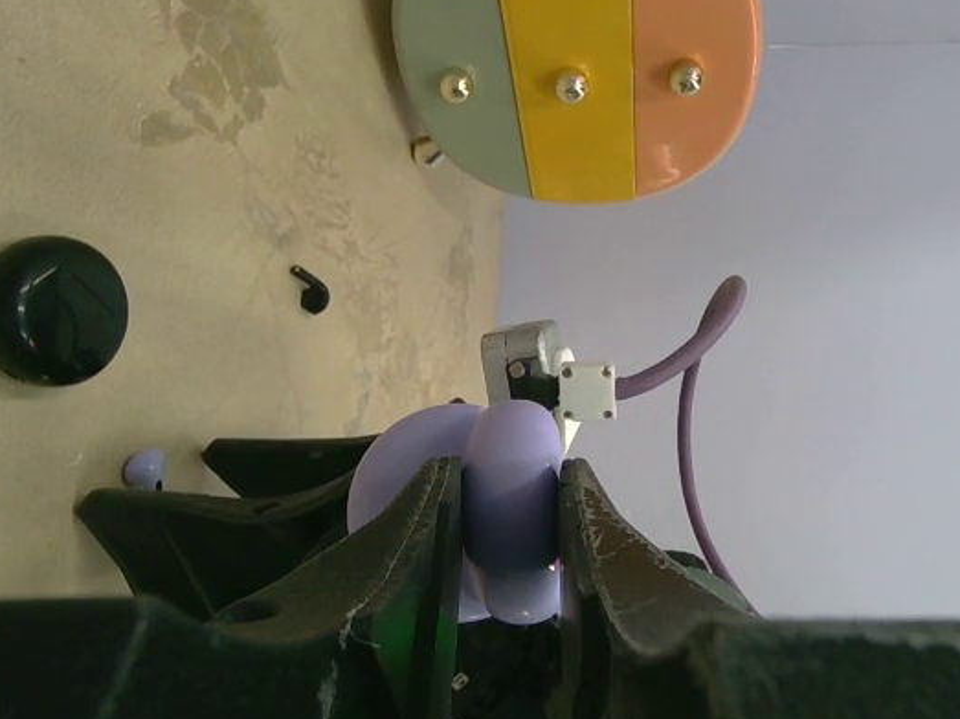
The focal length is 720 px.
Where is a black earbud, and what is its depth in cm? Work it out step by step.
Location: (311, 287)
Edges: (306, 270), (319, 312)
Size in pixels = sqrt((319 - 306)^2 + (312 - 270)^2) = 44 px
True size: about 2.6 cm
Depth = focal length * true size / size in pixels = 720 * 2.6 / 44 = 42.5 cm
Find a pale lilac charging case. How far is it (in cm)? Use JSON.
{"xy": [513, 503], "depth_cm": 13.7}
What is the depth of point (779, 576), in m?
0.786
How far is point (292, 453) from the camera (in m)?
0.318
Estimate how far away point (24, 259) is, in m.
0.214
